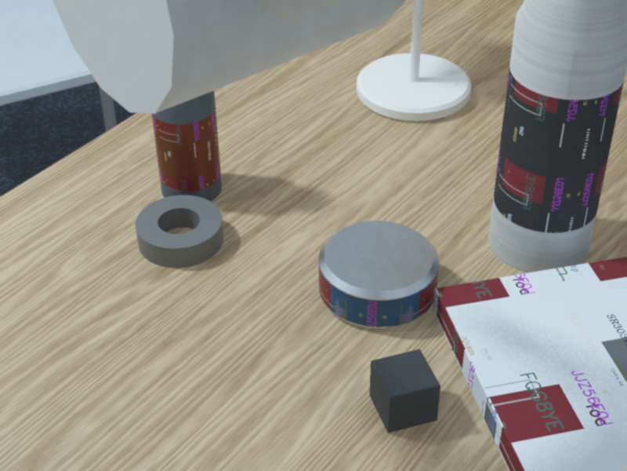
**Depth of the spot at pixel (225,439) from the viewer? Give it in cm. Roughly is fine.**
65 centimeters

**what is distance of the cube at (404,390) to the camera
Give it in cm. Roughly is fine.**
63 centimeters

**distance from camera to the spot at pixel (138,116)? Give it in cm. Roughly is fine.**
94 centimeters

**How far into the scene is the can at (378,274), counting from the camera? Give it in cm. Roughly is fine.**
72 centimeters

